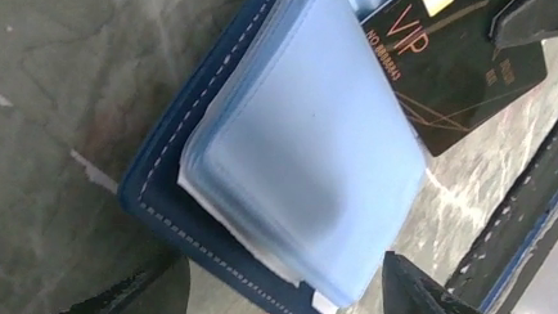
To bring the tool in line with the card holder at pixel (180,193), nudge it left.
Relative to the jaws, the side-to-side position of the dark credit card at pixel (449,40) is 2.0 in right.
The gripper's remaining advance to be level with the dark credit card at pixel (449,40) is 2.7 in.
